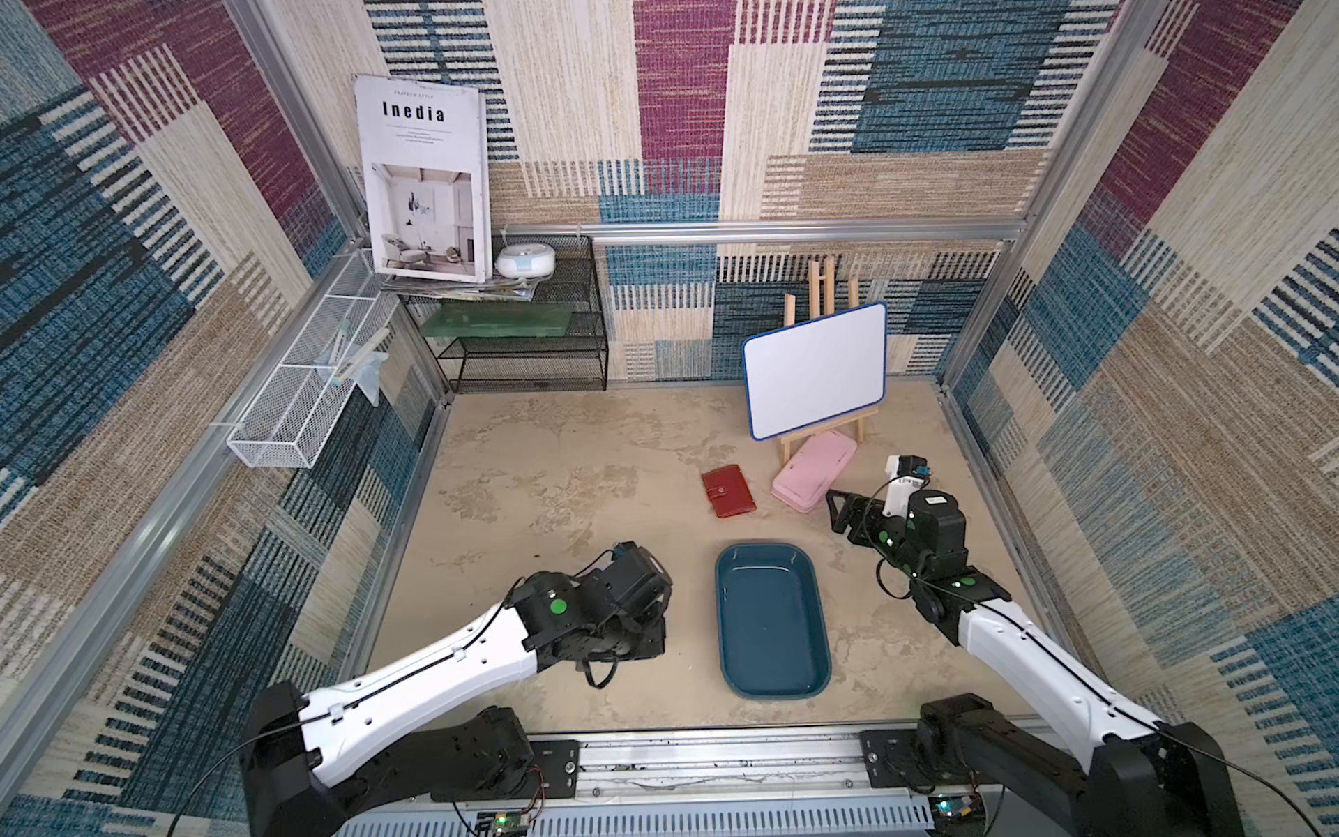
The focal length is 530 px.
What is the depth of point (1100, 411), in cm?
82.7
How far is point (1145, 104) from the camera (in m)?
0.737
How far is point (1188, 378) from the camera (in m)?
0.682
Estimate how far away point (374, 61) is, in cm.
75.6
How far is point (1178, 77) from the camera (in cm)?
68.9
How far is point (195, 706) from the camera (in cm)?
62.5
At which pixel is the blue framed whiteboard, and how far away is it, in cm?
(826, 370), 95.4 cm
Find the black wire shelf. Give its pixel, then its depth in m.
(575, 362), 1.216 m
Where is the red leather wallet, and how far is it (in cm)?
(731, 494), 103.1 cm
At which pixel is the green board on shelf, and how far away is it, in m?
(448, 319), 1.018 m
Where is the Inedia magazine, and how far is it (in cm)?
(430, 215), 81.0 cm
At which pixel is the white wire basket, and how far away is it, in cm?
(289, 423), 71.8 cm
